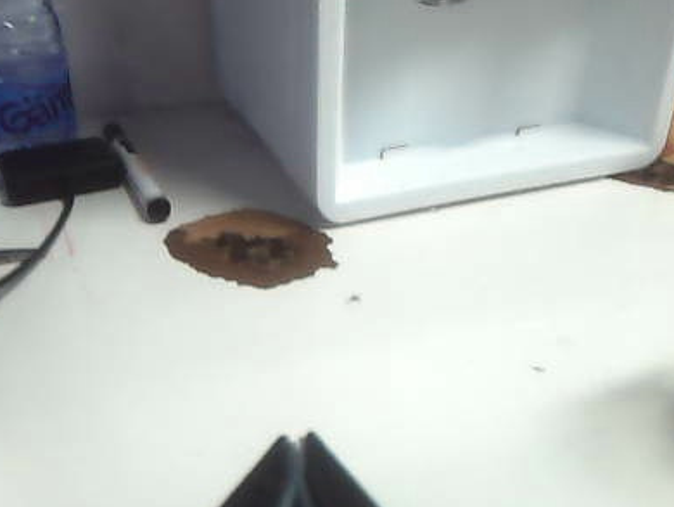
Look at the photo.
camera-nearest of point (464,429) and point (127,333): point (464,429)
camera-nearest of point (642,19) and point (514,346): point (514,346)
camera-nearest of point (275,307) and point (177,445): point (177,445)
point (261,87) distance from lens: 528 mm
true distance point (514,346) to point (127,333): 187 mm
